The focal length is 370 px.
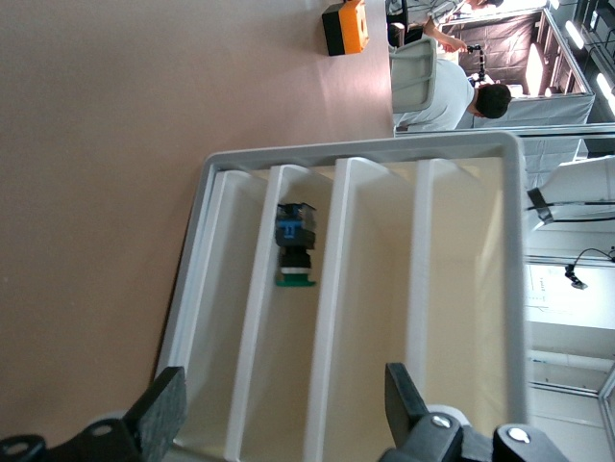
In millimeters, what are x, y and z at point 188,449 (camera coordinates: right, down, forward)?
(-104, 183, 317)

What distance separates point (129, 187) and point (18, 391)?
6.12 inches

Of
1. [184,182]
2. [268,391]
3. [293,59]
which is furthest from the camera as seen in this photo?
[293,59]

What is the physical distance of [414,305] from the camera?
0.911 feet

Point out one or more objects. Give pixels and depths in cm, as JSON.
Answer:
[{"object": "button", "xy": [293, 246], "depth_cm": 34.7}, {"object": "cabinet", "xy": [364, 153], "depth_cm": 32.6}]

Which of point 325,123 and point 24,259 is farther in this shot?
point 325,123

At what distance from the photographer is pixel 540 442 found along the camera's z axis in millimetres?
96

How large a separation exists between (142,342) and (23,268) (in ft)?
0.398

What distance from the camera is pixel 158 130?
1.066 feet

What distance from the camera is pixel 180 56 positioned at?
347 millimetres

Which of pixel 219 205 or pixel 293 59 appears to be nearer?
pixel 219 205

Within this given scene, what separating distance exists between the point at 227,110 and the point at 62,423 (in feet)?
1.080

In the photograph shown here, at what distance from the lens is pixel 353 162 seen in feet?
1.061

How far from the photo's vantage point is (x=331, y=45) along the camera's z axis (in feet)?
2.426

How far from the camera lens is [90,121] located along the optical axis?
264mm

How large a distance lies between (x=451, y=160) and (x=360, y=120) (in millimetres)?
775

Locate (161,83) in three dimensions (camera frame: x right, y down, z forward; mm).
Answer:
(-132, -134, 328)

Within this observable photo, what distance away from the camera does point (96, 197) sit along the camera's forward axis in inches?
10.68
